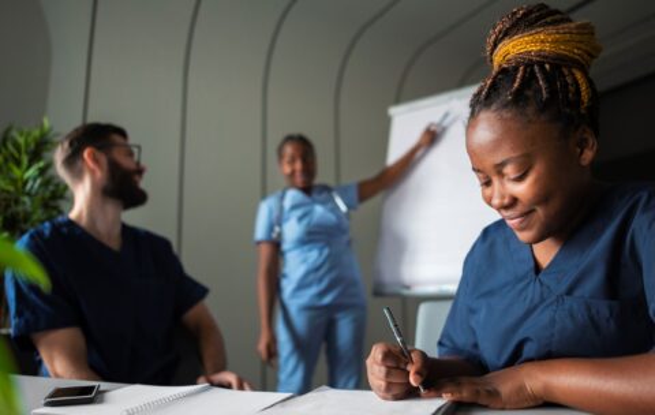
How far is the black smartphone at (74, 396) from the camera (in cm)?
85.6
